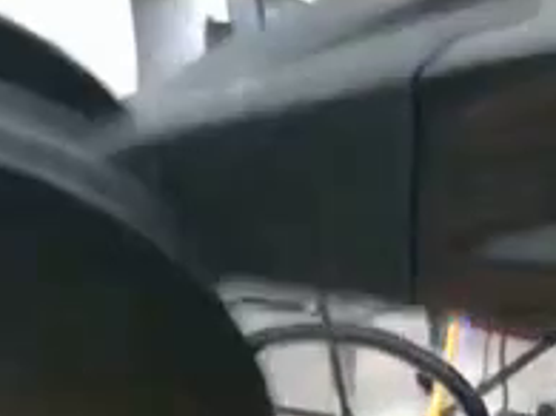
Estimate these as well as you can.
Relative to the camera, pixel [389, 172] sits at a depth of 4 inches.
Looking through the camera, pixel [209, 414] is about 3 inches away.
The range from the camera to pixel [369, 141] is 3 inches.
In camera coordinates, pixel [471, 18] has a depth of 4 inches.
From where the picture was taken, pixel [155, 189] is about 3 inches away.
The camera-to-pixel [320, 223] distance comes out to 4 inches.
